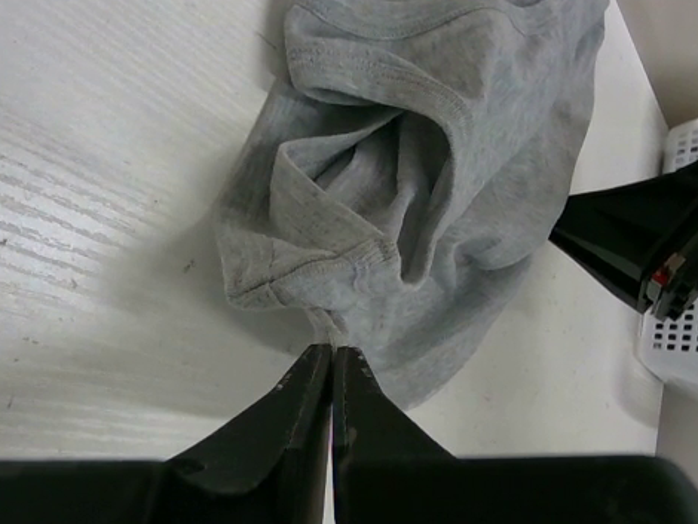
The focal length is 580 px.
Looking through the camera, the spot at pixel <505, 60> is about 257 millimetres away.
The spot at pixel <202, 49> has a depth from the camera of 191 millimetres.
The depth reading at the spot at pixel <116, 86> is 169 millimetres.
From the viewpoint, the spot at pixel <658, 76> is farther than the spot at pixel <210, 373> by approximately 431 millimetres.
